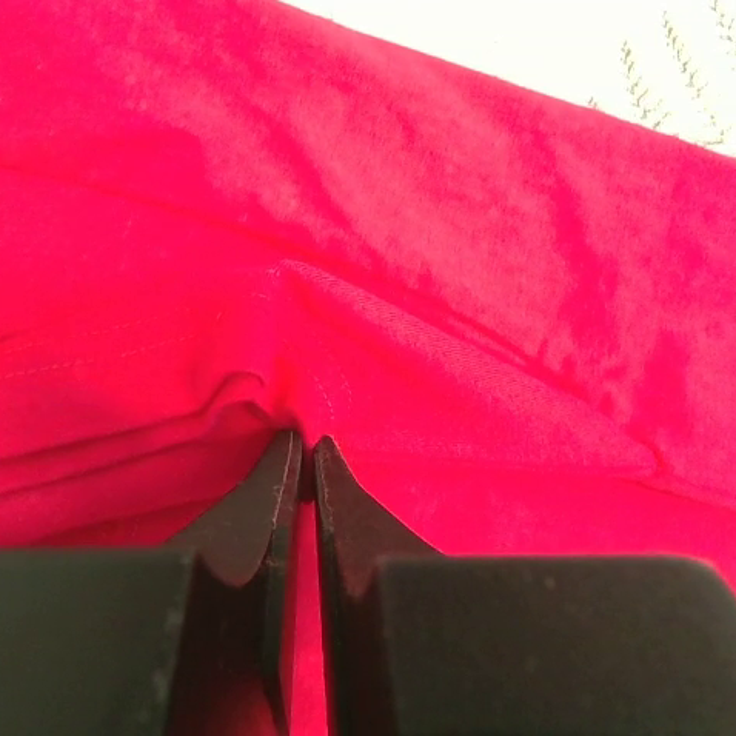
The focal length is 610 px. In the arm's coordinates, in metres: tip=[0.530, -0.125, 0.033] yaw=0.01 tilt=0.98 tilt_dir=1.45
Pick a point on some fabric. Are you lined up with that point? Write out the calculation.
Fabric: pixel (142, 237)
Where the gripper would land if lowered vertically: (304, 448)
Gap right in the image ≈ -0.040 m
Gap up in the image ≈ 0.051 m
Image right, in the arm's axes = (cos(yaw), sin(yaw)) = (cos(0.01), sin(0.01)) = (1.000, 0.010)
Image up, in the arm's axes = (-sin(yaw), cos(yaw)) = (-0.010, 1.000)
Move = gap right × image right + gap up × image up = -0.040 × (1.000, 0.010) + 0.051 × (-0.010, 1.000) = (-0.041, 0.051) m
Goal = tip + move = (0.530, -0.125) + (-0.041, 0.051) = (0.489, -0.074) m
Length of the move = √((-0.041)² + 0.051²) = 0.065 m
Lined up (within 0.02 m)? 0.065 ≥ 0.02, so no
